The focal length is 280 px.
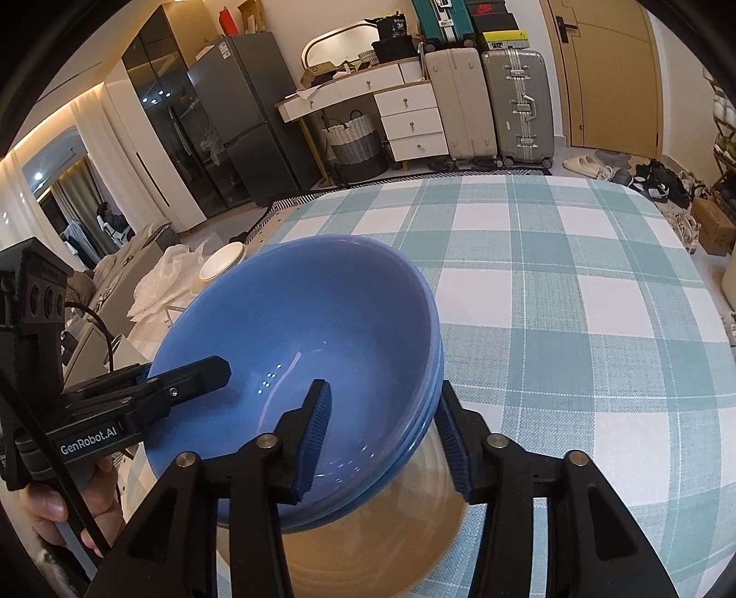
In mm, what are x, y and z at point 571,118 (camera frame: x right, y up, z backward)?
(1554, 1628, -1467)

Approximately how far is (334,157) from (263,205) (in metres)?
0.82

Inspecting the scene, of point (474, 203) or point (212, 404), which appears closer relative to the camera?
point (212, 404)

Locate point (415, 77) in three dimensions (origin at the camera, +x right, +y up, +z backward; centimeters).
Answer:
(20.7, 149.1, -126.3)

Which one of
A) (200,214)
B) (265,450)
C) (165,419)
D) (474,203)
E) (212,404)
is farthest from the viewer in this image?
(200,214)

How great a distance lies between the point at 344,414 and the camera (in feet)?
0.58

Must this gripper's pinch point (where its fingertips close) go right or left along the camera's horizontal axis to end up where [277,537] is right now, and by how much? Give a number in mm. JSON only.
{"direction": "left", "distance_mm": 26}

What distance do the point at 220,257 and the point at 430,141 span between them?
5.162ft

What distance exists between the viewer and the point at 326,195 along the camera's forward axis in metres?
0.62

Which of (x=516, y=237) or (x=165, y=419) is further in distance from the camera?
(x=516, y=237)

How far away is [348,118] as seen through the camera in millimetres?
1797

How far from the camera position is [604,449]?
15.0 centimetres

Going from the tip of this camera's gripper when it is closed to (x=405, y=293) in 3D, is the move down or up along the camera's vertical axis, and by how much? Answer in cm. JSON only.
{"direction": "up", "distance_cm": 5.0}

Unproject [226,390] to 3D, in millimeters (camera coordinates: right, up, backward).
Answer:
(-122, -57, -194)

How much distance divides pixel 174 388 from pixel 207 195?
3246 millimetres

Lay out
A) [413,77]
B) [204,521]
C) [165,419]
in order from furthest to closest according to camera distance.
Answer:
[413,77]
[165,419]
[204,521]

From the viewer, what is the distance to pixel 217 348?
7.65 inches

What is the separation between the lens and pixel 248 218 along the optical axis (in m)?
2.25

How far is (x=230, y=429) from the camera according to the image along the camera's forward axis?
17.7 centimetres

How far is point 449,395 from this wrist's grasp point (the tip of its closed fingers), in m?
0.03

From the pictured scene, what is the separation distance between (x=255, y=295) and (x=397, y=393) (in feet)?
0.45

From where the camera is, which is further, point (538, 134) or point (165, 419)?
point (538, 134)

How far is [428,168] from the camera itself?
70.12 inches

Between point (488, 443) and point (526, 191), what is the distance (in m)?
0.47

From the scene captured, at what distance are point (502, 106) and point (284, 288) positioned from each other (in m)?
1.82

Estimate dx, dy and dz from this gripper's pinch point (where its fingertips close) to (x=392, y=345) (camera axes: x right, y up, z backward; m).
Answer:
(0.006, 0.020, -0.042)

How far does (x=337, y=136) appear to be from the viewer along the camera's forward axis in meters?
1.70
